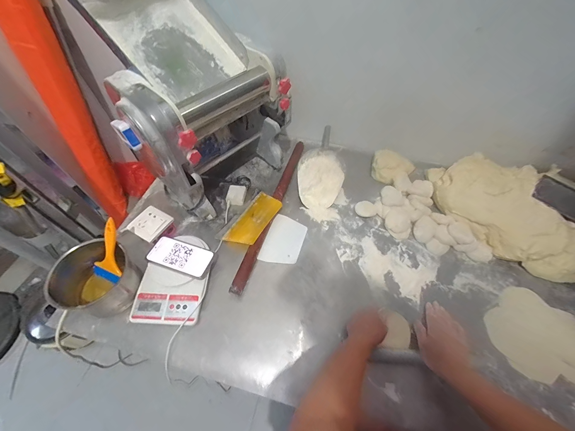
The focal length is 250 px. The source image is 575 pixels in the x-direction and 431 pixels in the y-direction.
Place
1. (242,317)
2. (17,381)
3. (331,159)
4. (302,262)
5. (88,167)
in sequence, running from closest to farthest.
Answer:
(242,317) < (302,262) < (331,159) < (88,167) < (17,381)

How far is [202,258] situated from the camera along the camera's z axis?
623 mm

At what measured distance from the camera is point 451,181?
0.723 meters

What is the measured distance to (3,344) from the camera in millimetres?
1228

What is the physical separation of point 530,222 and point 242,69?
0.819 metres

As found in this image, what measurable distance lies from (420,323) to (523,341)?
23.6 centimetres

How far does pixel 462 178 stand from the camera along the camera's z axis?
27.88 inches

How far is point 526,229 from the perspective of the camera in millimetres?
637

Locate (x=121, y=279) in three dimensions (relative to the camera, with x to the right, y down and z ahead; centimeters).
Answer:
(-37.9, 14.6, 57.5)

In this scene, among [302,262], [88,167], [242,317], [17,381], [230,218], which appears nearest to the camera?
[242,317]

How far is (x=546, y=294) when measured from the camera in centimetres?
63.5

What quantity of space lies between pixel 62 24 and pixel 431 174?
50.84 inches

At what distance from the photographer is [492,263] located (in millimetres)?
676

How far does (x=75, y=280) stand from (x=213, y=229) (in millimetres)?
319

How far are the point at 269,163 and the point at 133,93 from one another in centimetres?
45.4

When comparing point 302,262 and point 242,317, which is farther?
point 302,262

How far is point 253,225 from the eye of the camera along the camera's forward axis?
2.258 feet

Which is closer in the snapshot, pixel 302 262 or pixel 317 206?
pixel 302 262

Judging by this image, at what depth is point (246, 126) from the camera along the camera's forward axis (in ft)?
2.647

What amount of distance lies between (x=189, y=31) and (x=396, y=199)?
2.299ft

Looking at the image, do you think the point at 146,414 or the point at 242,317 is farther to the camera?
the point at 146,414

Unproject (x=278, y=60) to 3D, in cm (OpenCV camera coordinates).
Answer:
(-2.0, -35.2, 57.3)

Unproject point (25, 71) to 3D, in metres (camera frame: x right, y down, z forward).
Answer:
(-0.809, -0.446, 0.778)
